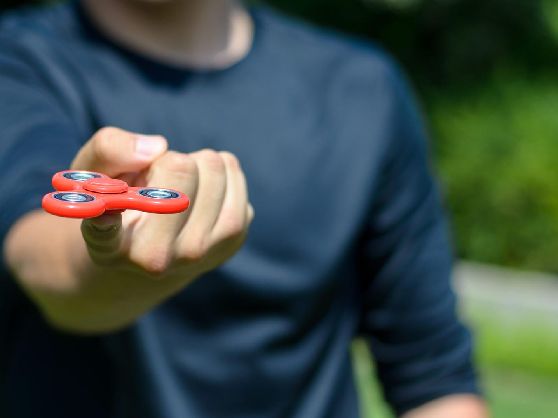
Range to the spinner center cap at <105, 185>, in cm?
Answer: About 61.4 cm from the camera.
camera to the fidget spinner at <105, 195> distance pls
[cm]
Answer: About 60.9 cm.
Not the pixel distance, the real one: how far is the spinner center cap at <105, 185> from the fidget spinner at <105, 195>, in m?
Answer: About 0.007 m apart.
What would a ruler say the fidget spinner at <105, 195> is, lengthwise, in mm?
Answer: It comes to about 71 mm.
